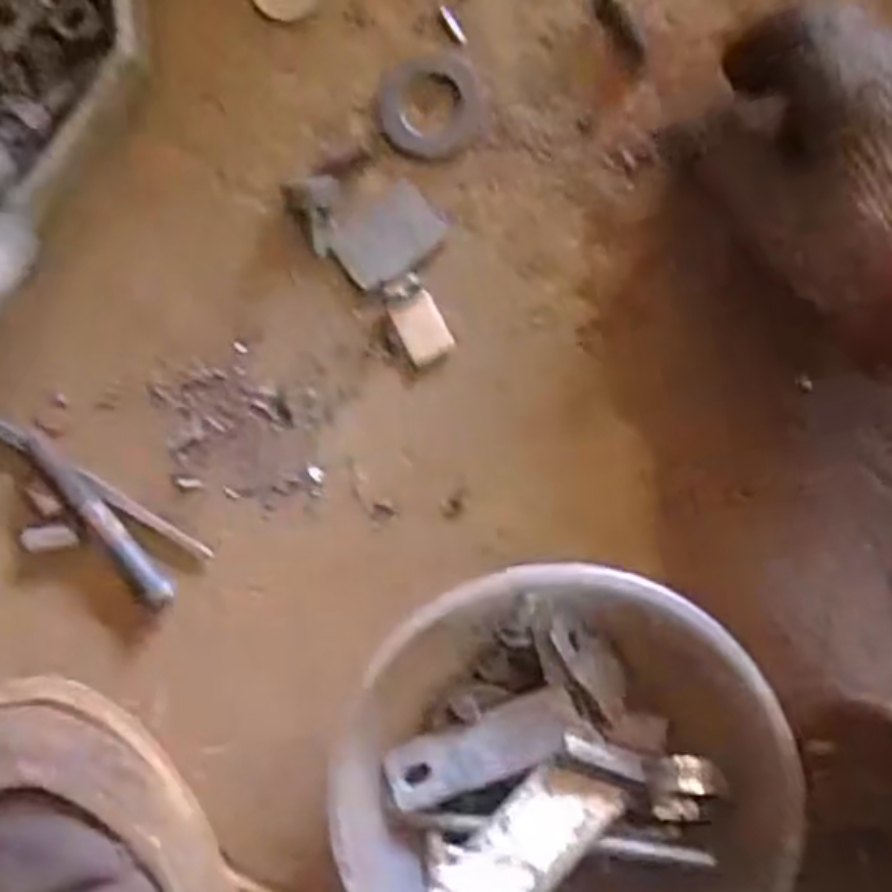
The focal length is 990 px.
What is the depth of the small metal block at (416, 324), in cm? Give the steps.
Edges: (398, 301), (431, 365)
Actual span: about 3.2 cm
Span in the image = sqrt((431 - 398)^2 + (365 - 301)^2) = 72 px
Distance from the camera = focal length * actual span / span in the image = 990 * 3.2 / 72 = 44.0 cm
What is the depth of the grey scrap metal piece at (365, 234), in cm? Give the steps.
Edges: (304, 227), (447, 227)
Actual span: about 6.4 cm
Span in the image = 447 - 304 = 143 px
Distance from the camera = focal length * actual span / span in the image = 990 * 6.4 / 143 = 44.3 cm
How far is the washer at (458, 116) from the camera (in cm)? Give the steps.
Edges: (376, 106), (485, 106)
Actual span: about 4.7 cm
Span in the image = 485 - 376 = 109 px
Distance from the camera = focal length * actual span / span in the image = 990 * 4.7 / 109 = 42.7 cm
